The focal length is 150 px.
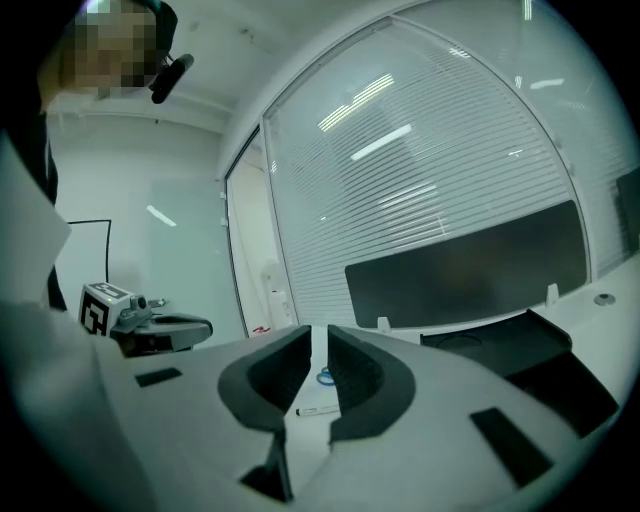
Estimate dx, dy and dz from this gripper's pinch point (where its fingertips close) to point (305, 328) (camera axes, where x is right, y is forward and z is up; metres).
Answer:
(-0.003, -0.005, -0.001)

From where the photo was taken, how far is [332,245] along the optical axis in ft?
2.035

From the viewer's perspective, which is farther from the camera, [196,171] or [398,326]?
[196,171]

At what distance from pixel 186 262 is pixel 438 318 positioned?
180.8cm

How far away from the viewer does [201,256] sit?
1267 mm

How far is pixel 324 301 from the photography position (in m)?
0.658

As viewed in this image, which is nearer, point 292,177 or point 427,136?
point 427,136

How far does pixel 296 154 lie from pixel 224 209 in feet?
3.959

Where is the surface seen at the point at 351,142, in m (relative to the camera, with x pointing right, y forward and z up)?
(0.136, 0.538, 0.463)

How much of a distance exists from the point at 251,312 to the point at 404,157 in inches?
78.33

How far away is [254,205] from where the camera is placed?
6.871 ft

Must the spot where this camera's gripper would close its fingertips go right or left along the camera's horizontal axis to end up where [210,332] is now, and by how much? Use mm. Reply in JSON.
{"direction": "left", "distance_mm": 142}

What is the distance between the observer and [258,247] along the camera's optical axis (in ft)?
6.511

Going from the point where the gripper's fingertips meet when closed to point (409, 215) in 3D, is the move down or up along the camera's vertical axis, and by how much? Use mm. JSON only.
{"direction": "up", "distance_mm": 174}

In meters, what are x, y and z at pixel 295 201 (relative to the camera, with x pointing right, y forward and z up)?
(-0.121, 0.752, 0.270)

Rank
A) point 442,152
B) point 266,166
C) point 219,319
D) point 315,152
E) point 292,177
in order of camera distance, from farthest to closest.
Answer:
point 219,319 > point 266,166 > point 292,177 > point 315,152 > point 442,152

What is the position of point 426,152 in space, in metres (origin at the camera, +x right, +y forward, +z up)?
(0.347, 0.371, 0.326)

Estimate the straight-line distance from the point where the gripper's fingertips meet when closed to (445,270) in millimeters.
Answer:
424

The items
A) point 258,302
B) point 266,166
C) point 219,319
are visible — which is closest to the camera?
point 266,166

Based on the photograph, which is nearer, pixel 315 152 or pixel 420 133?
pixel 420 133

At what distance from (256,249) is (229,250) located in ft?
1.668

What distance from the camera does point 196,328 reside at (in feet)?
0.498

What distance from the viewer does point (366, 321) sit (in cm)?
49.7

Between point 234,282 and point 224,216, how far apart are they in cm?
73.3

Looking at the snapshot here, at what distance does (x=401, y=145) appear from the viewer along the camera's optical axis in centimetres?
41.8

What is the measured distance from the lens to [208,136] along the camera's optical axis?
153.3cm

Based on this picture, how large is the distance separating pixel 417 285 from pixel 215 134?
2.843m
